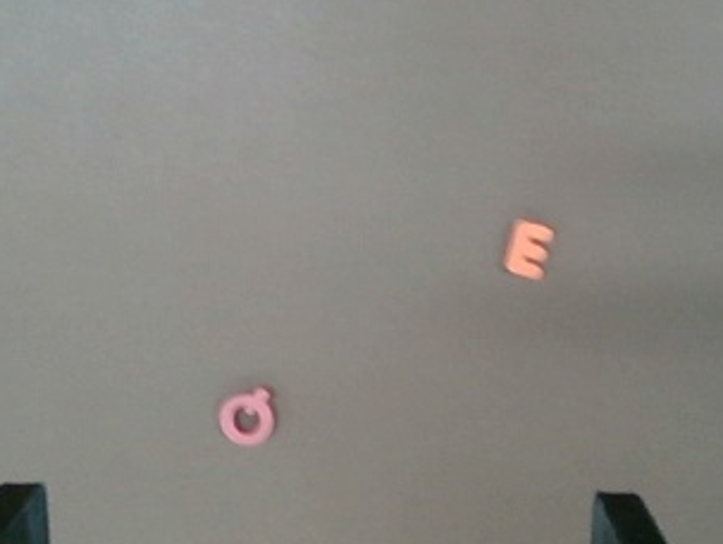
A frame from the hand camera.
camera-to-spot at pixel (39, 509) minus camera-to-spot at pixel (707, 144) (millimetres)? -366
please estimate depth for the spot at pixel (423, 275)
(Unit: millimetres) 550
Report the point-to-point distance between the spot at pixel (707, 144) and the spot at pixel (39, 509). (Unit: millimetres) 457
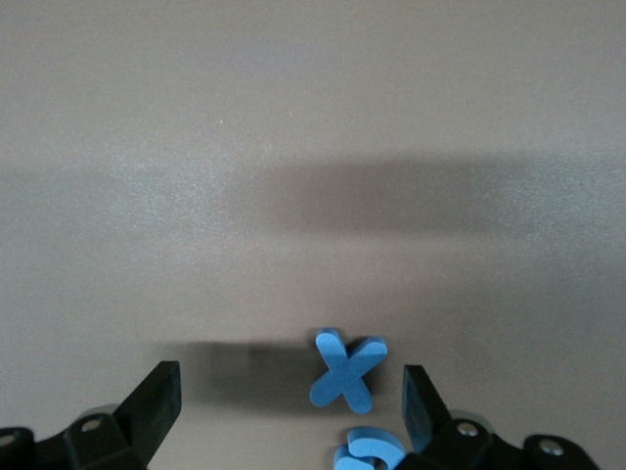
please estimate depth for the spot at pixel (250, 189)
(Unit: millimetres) 155
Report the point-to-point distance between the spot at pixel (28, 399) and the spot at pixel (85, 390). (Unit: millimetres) 27
